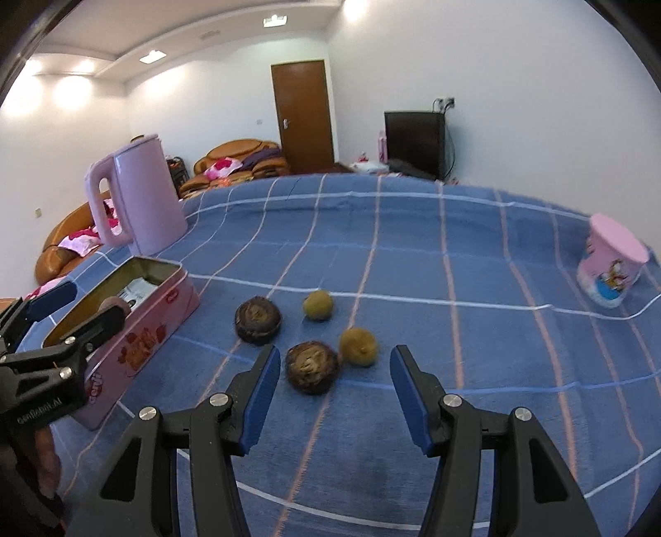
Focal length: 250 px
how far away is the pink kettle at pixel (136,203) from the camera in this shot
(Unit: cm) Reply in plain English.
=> The distance from the camera to the pink kettle at pixel (136,203) is 32.8 cm.
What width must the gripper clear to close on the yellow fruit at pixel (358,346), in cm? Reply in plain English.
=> The physical width of the yellow fruit at pixel (358,346) comes out to 2.8 cm.
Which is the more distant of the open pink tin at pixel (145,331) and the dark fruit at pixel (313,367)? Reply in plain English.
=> Of the open pink tin at pixel (145,331) and the dark fruit at pixel (313,367), the one sitting further away is the open pink tin.
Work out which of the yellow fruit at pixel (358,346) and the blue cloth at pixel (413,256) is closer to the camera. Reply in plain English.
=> Measured from the camera, the closer of the yellow fruit at pixel (358,346) and the blue cloth at pixel (413,256) is the yellow fruit.
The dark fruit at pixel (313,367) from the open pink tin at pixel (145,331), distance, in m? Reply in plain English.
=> Measured point to point, the dark fruit at pixel (313,367) and the open pink tin at pixel (145,331) are 0.164 m apart.
